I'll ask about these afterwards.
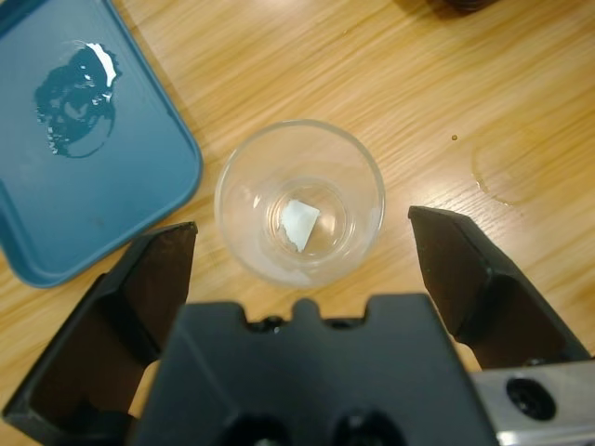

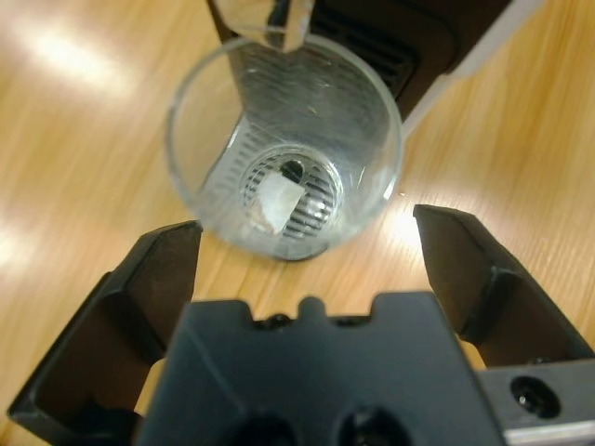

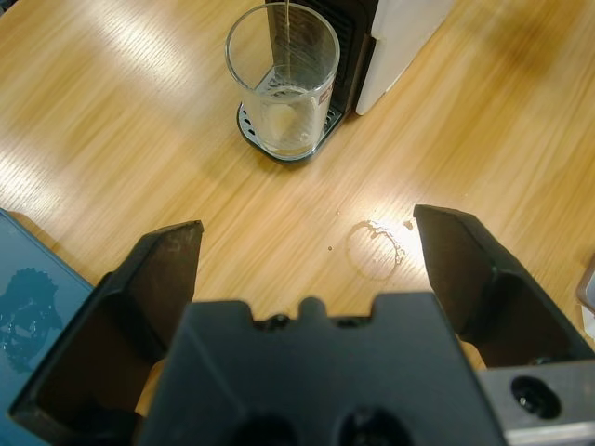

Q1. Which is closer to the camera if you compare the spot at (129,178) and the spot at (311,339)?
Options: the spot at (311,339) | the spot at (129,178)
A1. the spot at (311,339)

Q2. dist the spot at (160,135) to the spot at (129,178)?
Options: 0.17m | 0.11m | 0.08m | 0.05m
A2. 0.05m

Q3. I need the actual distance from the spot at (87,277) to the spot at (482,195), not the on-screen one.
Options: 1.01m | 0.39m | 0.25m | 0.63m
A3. 0.39m

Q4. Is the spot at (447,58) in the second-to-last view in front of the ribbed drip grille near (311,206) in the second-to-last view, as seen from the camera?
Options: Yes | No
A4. Yes

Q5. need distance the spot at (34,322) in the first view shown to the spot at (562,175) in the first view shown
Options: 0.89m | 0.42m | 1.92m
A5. 0.42m

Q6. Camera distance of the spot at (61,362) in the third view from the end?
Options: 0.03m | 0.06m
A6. 0.06m

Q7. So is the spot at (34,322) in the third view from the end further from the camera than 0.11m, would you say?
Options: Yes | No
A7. Yes

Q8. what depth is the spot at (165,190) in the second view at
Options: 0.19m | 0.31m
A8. 0.19m

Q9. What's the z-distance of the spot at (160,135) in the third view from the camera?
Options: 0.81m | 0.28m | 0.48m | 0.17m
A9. 0.28m

